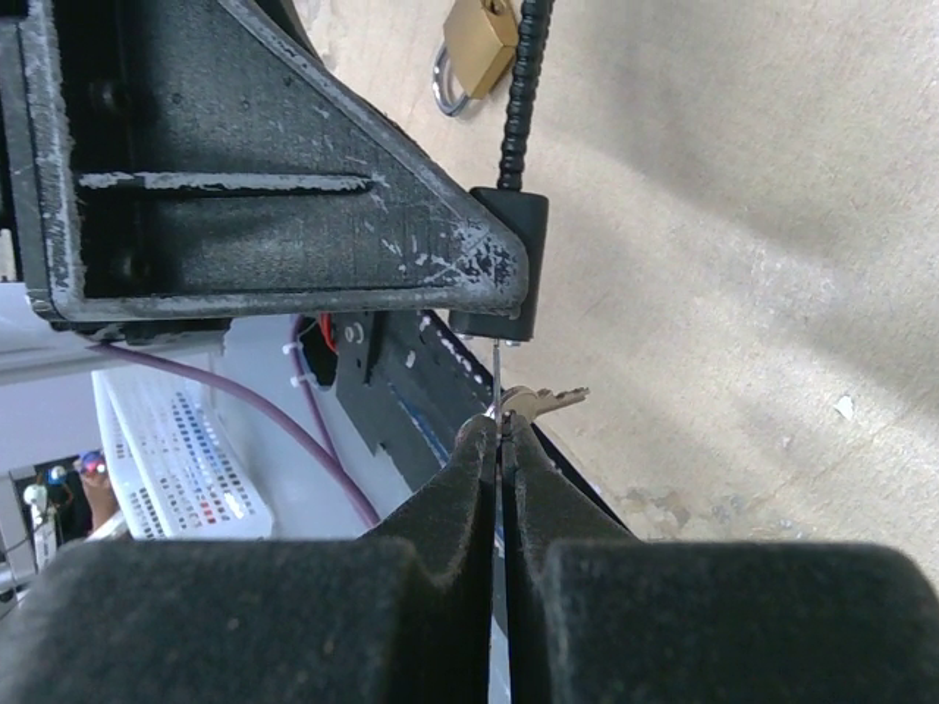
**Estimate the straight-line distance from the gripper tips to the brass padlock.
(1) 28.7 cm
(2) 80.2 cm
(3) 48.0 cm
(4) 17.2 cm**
(4)

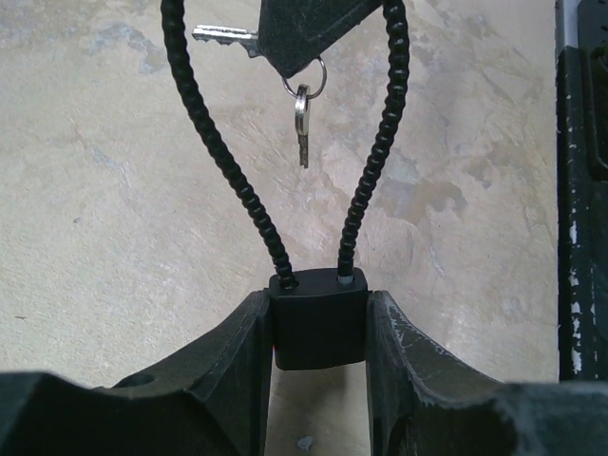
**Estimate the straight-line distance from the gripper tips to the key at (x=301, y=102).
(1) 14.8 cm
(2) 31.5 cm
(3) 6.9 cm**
(3)

